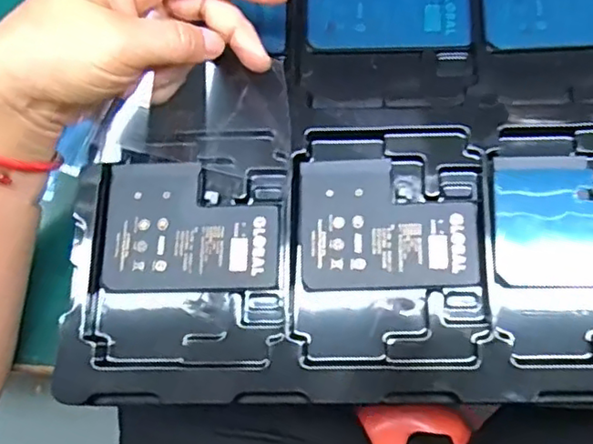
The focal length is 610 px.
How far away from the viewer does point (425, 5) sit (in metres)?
0.33

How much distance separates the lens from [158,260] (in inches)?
12.85

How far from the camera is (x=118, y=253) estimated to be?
330 millimetres

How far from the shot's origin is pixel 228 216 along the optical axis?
326 mm

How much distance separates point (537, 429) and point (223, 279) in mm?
340

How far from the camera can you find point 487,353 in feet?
0.93

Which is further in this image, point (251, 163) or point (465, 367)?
point (251, 163)

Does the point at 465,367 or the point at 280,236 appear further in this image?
the point at 280,236

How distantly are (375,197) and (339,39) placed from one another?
0.302 ft

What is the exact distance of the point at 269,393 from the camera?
0.30 meters

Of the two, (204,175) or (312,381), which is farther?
(204,175)

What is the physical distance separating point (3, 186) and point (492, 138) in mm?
240

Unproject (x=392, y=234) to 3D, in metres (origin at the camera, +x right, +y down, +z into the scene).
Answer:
(0.049, 0.006, 0.309)

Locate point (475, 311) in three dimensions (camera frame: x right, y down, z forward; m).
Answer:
(0.090, 0.045, 0.301)

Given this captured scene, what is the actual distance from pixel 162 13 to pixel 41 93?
69mm

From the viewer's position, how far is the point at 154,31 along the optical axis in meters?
0.28

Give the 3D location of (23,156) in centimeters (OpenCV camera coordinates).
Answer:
(-12.8, -3.2, 31.0)

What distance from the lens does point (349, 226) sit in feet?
1.03

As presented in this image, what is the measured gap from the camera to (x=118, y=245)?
330 mm

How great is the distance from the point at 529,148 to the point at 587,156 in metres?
0.03
